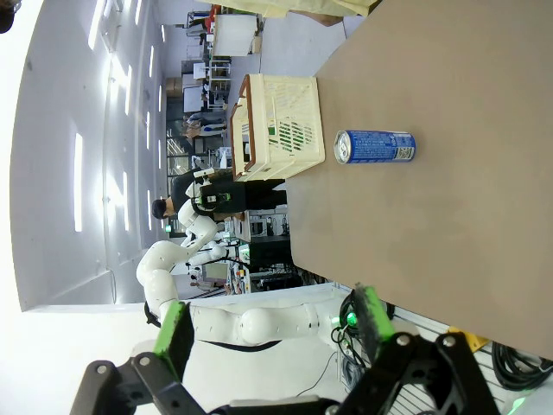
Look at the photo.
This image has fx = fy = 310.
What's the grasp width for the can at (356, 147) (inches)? around 2.0 in
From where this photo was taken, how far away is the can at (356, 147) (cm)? around 45.6 cm
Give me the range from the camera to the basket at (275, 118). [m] around 0.793 m
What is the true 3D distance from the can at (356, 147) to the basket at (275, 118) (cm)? around 38.9 cm
